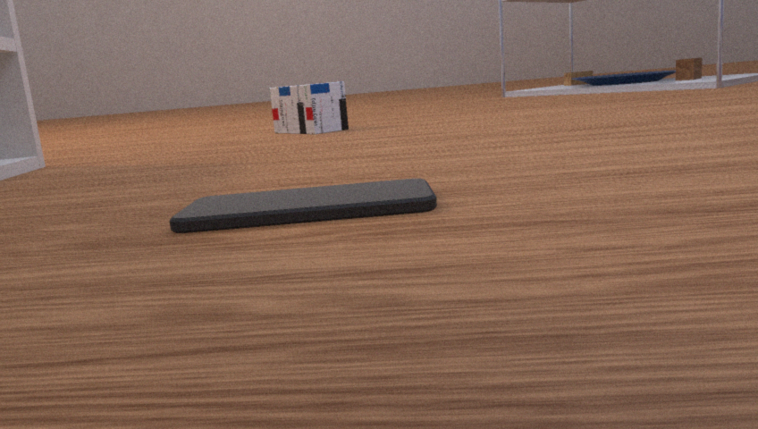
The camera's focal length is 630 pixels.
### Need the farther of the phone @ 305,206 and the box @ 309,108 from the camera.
The box is further.

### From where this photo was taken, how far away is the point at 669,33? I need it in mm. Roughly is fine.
Depth: 3511 mm.

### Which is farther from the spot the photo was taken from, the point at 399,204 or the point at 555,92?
The point at 555,92 is more distant.

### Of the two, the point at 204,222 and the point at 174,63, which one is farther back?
The point at 174,63 is deeper.

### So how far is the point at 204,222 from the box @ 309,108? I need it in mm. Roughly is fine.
Around 611 mm.

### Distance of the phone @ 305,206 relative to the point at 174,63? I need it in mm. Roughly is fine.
Roughly 3731 mm in a straight line.

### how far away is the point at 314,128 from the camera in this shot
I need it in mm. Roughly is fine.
It's about 922 mm away.

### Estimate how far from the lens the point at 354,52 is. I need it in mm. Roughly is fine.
Close to 3663 mm.

